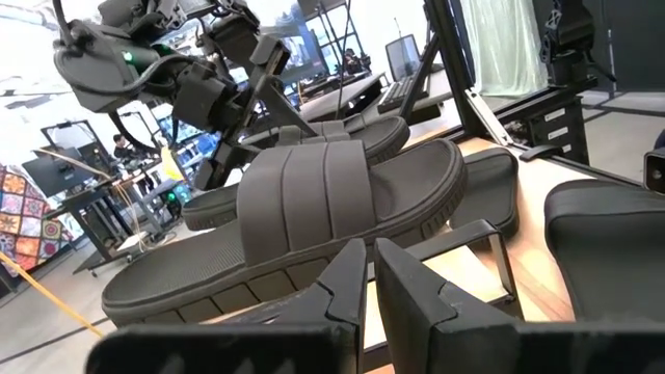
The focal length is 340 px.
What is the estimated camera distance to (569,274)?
0.915 feet

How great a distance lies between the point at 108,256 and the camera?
168.50 inches

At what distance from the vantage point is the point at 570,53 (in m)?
0.72

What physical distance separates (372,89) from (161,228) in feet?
13.87

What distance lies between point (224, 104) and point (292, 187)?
0.21 meters

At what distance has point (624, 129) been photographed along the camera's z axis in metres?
2.48

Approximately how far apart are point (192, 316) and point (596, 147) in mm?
2986

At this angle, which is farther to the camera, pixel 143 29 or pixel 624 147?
pixel 624 147

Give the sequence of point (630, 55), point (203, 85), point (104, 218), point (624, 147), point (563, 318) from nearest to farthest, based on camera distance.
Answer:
1. point (563, 318)
2. point (203, 85)
3. point (624, 147)
4. point (630, 55)
5. point (104, 218)

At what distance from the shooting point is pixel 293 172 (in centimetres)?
18.7

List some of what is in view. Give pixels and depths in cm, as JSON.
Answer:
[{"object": "shelf slides", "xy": [311, 217], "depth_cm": 17.7}]

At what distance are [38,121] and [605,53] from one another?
21.843 ft

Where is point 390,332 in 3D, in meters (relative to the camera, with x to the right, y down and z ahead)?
(0.014, 0.036, 0.085)

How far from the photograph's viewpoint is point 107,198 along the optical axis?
14.458ft

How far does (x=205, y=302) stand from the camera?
21.5cm

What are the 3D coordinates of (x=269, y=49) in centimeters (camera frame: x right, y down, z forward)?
(-6.9, -14.7, 35.0)

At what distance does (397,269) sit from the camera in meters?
0.08

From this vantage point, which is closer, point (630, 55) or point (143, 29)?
point (143, 29)
